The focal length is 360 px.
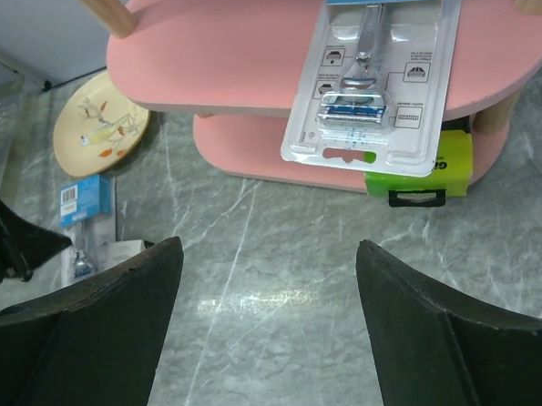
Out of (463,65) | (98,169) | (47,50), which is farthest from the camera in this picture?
(47,50)

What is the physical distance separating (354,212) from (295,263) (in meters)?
0.094

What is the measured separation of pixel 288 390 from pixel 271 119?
1.080 ft

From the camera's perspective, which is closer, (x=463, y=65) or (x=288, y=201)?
(x=463, y=65)

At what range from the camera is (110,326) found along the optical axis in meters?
0.089

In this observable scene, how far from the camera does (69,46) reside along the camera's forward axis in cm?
64.6

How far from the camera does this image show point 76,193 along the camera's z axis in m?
0.571

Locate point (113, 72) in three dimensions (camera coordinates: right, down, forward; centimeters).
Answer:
(-15.7, -13.0, 35.7)

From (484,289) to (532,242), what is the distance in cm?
6.8

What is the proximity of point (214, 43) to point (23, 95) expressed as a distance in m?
0.546

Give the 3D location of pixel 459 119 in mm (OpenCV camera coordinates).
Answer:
(181, -80, 336)

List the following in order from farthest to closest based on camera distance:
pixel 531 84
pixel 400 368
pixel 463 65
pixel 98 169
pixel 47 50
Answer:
1. pixel 47 50
2. pixel 98 169
3. pixel 531 84
4. pixel 463 65
5. pixel 400 368

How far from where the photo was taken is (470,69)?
9.06 inches

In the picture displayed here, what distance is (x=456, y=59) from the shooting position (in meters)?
0.236

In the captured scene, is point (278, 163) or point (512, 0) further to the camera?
point (278, 163)

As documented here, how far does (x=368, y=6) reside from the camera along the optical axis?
25.3 cm

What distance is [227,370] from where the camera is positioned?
1.386 feet

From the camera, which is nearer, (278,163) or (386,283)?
(386,283)

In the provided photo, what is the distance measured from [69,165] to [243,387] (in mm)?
452

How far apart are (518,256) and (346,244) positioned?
175 millimetres

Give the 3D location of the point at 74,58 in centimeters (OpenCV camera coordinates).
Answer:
(-36.9, -27.1, 67.3)

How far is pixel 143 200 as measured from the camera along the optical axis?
548 mm

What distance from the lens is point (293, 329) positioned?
41.0 cm
